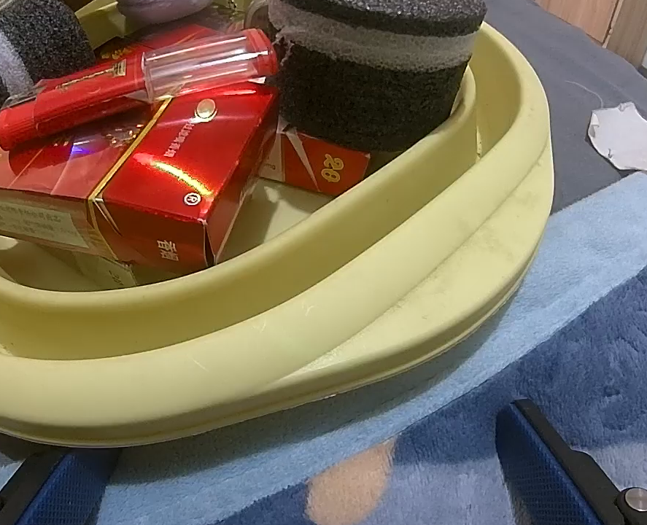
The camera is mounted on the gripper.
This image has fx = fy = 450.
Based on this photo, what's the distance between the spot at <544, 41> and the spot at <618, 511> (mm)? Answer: Somewhere around 317 mm.
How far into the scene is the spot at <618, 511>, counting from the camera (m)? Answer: That's 0.063 m.
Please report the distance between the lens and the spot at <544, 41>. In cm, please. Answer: The camera is 27.8 cm from the spot at <544, 41>.
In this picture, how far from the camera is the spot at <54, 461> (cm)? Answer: The camera is 7.5 cm from the spot at <54, 461>.
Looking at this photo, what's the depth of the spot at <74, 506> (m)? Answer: It's roughly 0.077 m from the lens.
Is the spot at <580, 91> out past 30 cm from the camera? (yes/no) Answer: no
